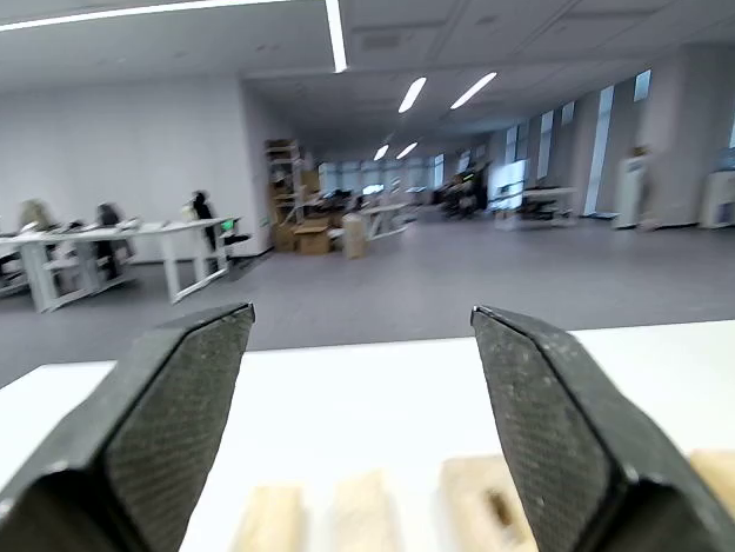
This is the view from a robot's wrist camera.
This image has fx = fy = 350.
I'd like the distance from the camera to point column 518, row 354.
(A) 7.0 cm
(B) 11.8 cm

A

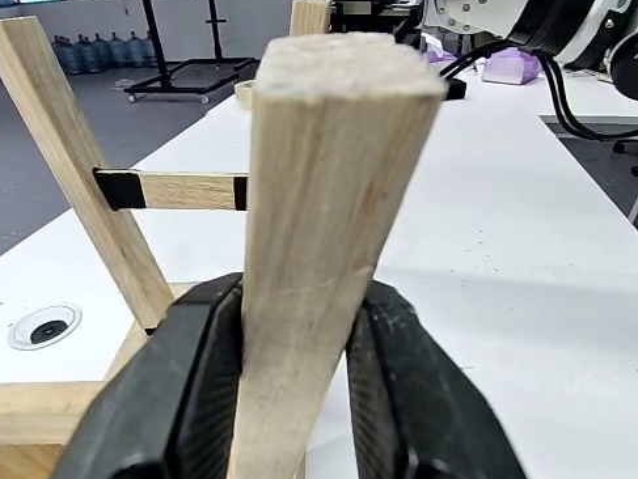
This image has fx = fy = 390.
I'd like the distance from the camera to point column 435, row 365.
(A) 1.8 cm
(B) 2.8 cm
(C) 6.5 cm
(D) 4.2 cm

C

